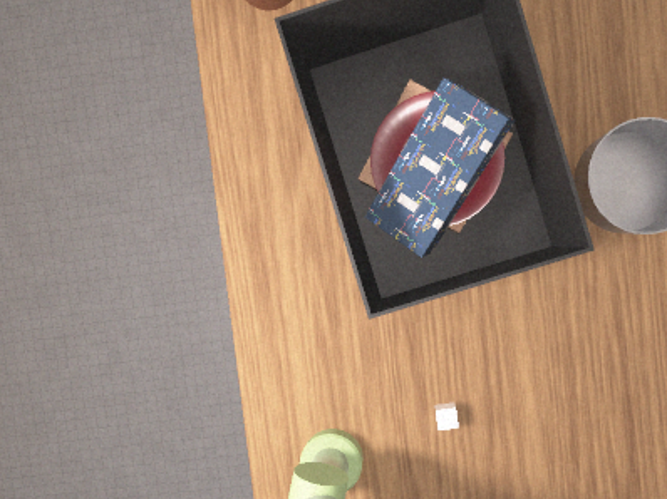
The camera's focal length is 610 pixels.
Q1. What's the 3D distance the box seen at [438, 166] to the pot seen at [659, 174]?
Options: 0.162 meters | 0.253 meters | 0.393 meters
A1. 0.393 meters

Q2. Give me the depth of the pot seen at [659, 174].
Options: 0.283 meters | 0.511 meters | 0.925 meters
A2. 0.925 meters

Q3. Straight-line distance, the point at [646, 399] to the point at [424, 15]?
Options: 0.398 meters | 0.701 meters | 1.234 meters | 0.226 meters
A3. 0.701 meters

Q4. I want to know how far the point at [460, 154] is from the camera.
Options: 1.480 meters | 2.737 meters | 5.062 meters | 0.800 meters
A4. 0.800 meters

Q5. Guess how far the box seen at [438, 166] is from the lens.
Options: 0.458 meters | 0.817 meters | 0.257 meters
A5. 0.817 meters

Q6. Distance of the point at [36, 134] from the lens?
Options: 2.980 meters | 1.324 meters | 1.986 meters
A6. 1.986 meters

